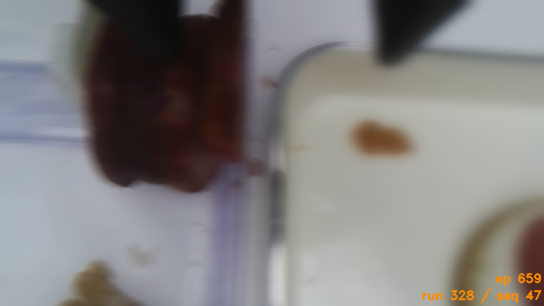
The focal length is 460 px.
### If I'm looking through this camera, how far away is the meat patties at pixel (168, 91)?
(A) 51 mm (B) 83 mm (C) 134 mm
C

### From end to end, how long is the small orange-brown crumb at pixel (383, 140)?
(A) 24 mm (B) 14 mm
A

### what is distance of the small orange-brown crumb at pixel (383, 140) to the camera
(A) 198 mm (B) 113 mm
A

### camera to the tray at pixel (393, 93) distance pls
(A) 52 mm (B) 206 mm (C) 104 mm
B

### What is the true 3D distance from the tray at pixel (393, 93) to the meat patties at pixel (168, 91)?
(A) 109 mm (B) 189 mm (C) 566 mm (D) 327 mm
A

